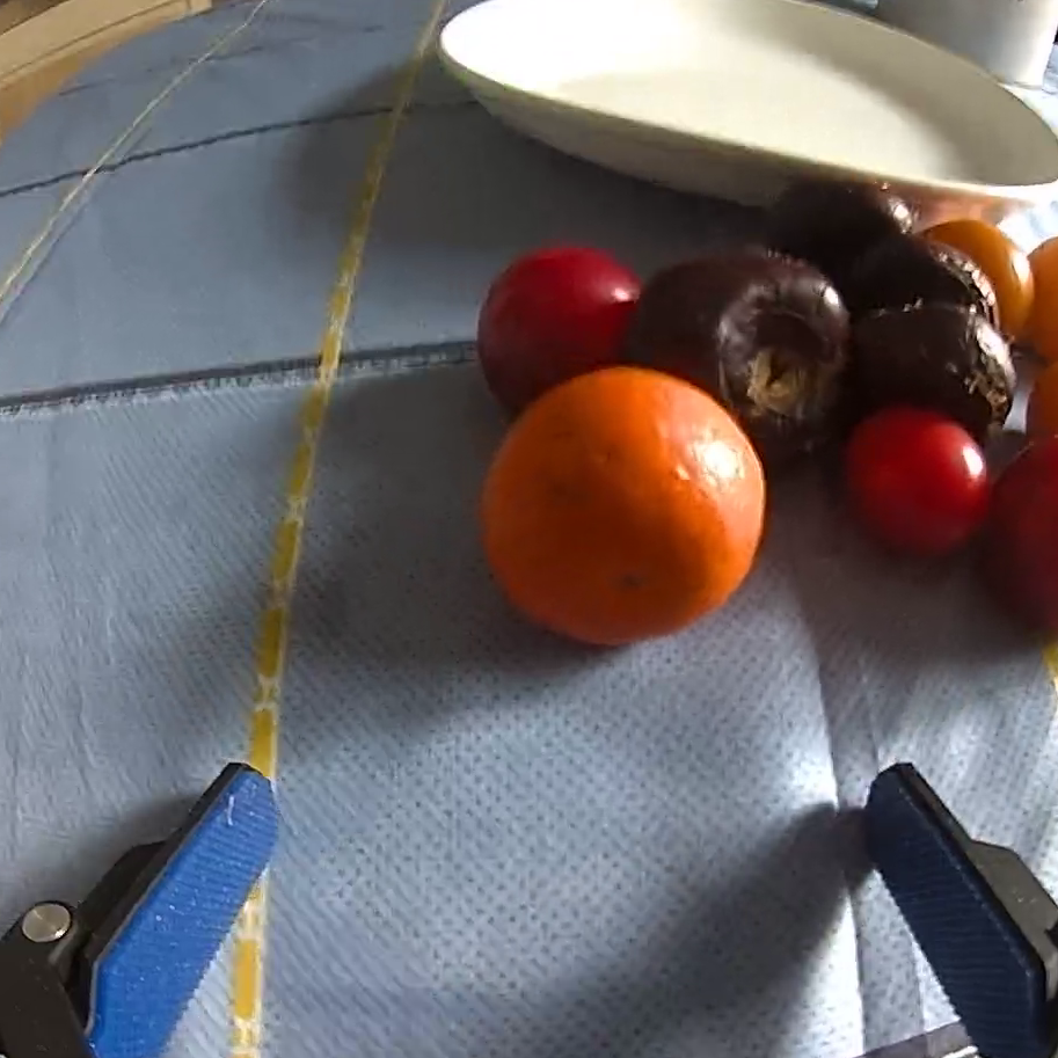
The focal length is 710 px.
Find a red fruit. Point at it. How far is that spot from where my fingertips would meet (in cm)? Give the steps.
Where the fingertips would meet: at (567, 762), depth ≈ 13.1 cm
Red fruit: at (555, 316), depth ≈ 13.3 cm
Ahead = object depth - fingertip depth = 13.3 - 13.1 = 0.2 cm
Right of the fingertips ≈ -0.2 cm
Down from the fingertips ≈ -8.6 cm
Distance = sqrt(ahead^2 + right^2 + down^2) = sqrt(0.2^2 + (-0.2)^2 + (-8.6)^2) = 8.6 cm
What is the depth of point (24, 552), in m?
0.138
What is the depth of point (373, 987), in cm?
9.5
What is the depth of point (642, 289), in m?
0.128
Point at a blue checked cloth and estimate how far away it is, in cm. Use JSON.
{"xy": [607, 1033], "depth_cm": 9.2}
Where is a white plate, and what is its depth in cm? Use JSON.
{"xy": [723, 92], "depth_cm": 25.6}
